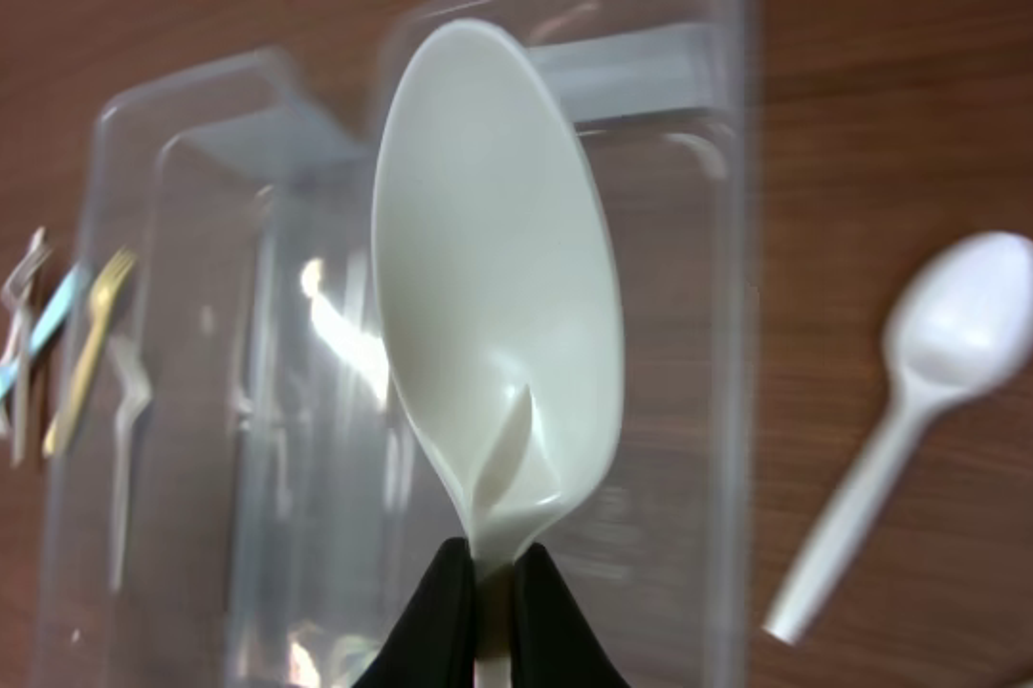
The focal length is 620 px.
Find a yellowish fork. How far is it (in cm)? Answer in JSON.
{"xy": [106, 287], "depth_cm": 44.8}
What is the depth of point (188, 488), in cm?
38.6
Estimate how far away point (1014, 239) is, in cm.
22.0
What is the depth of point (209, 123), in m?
0.327
